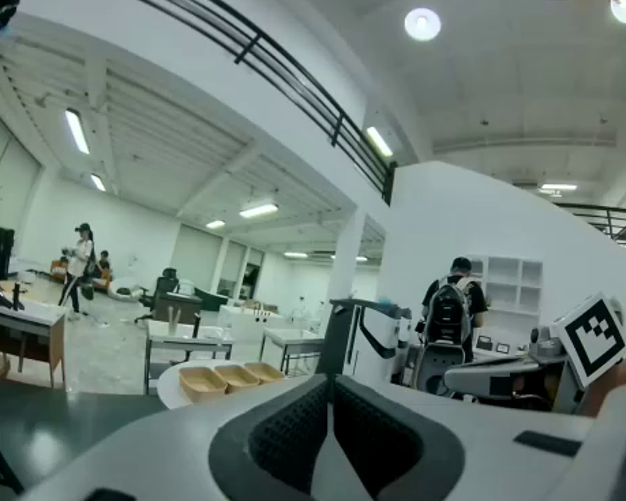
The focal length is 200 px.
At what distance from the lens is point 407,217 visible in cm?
328.1

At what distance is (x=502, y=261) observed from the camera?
6.620 ft

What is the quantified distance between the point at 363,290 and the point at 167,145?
5.518 m

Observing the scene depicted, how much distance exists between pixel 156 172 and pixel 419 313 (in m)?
5.218

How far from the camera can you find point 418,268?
2871mm

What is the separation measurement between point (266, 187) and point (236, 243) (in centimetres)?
260.1

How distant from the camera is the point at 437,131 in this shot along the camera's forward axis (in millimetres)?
4719

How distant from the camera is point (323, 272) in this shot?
5.868 meters

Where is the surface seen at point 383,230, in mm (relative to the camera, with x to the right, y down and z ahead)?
(1212, -367, 3423)

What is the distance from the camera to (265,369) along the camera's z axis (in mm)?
771

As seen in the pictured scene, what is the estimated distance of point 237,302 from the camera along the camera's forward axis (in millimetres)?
5282

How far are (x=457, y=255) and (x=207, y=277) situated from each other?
5.780 m

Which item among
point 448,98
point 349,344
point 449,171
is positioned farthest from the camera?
point 448,98

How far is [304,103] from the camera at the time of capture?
2378 mm

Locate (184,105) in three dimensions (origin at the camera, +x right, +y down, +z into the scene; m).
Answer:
(-1.368, -1.560, 1.812)

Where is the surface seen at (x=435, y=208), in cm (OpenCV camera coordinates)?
(194.4, -71.3, 297.1)

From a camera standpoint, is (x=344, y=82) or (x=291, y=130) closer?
(x=291, y=130)

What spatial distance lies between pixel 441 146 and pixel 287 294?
6.197 meters

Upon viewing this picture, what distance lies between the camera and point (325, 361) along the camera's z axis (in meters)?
1.881

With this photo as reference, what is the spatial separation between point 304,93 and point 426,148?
4426 mm

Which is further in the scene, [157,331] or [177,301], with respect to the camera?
[177,301]

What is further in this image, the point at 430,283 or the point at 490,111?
the point at 490,111

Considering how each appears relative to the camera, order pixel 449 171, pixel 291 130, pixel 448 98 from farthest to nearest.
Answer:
1. pixel 448 98
2. pixel 449 171
3. pixel 291 130
